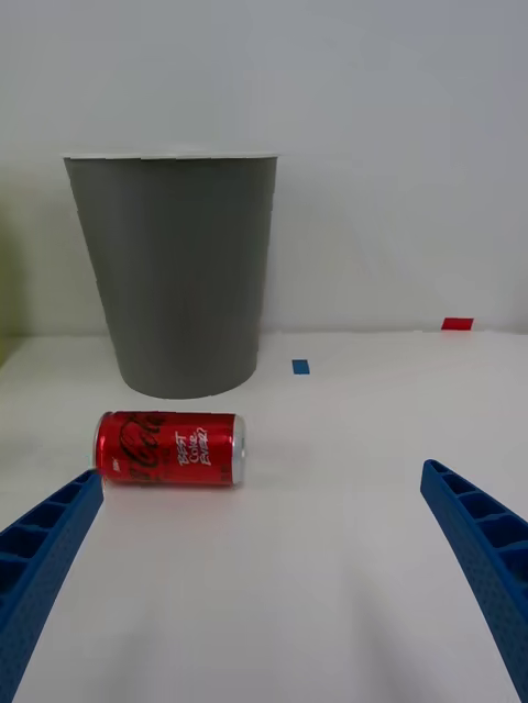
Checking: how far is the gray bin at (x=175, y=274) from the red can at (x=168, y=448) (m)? 0.156m
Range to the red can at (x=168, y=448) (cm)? 30.3cm
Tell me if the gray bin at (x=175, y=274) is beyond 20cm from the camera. yes
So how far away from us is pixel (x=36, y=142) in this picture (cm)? 47.9cm
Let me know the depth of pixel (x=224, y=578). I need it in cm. 25.8cm
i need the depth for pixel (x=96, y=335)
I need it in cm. 58.7cm
